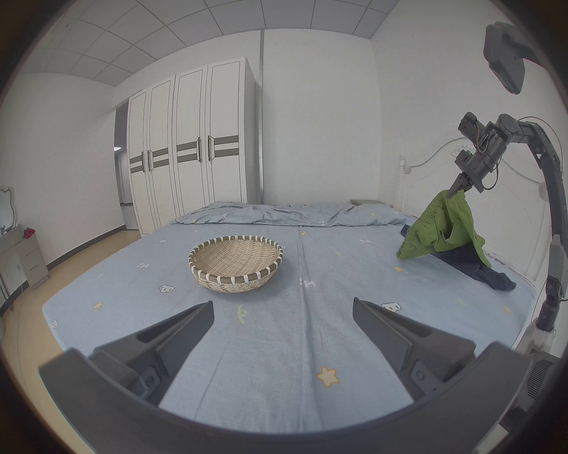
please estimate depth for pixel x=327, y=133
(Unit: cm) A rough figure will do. It's about 164 cm away.
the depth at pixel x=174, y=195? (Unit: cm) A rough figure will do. Looks like 140 cm.
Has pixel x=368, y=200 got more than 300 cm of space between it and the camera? no
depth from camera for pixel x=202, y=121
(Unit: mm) Maybe 1168 mm.
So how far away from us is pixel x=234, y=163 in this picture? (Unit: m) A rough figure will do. Estimated at 1.31 m.
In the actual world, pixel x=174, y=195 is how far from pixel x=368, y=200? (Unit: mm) 2281 mm
